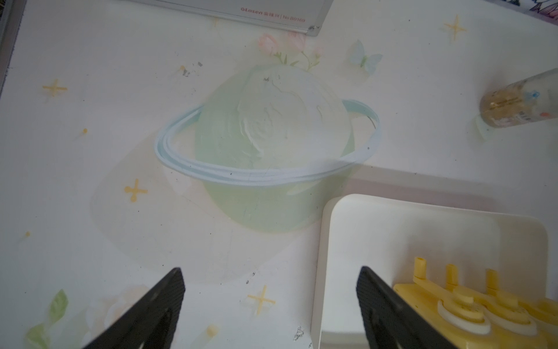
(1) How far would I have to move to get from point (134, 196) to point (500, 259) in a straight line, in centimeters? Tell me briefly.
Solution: The segment joining point (134, 196) and point (500, 259) has a length of 47.4 cm.
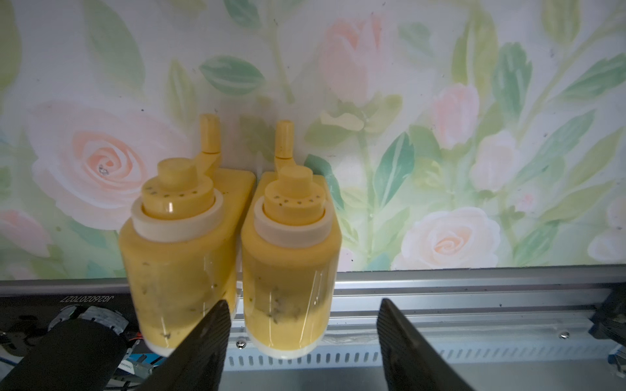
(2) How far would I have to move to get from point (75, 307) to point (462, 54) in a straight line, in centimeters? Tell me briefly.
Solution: The segment joining point (75, 307) and point (462, 54) has a length of 34.7 cm.
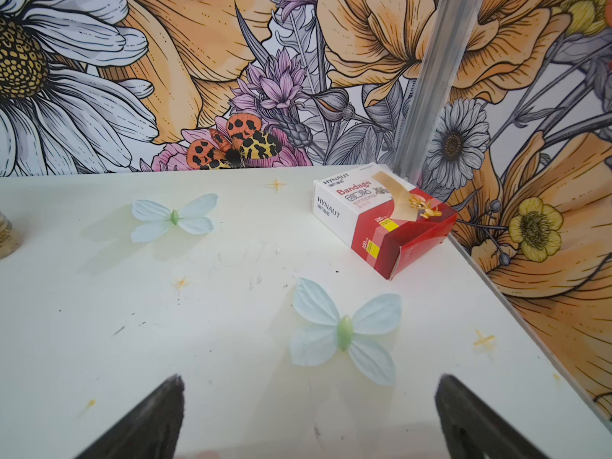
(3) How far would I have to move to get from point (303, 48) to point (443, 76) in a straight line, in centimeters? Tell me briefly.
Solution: The segment joining point (303, 48) and point (443, 76) has a length of 21.2 cm.
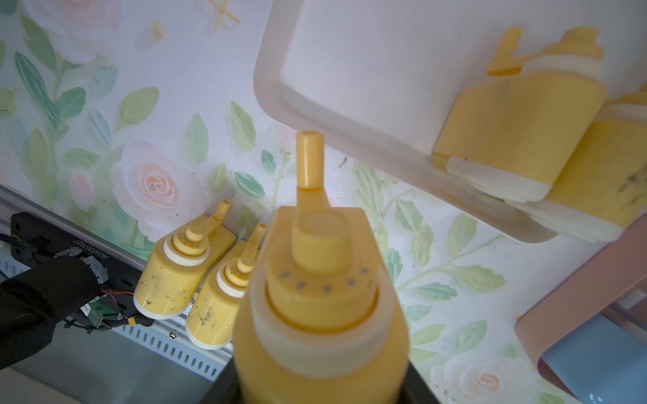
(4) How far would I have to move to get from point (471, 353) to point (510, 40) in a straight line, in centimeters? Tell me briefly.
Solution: The segment joining point (471, 353) and point (510, 40) has a length of 31.0 cm.
